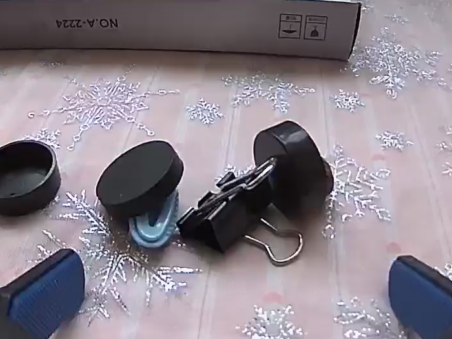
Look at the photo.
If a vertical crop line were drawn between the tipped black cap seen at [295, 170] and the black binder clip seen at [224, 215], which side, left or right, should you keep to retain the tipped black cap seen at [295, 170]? right
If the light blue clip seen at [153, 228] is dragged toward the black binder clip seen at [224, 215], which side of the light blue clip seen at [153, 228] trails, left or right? left
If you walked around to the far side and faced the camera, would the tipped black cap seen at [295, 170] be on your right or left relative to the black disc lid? left
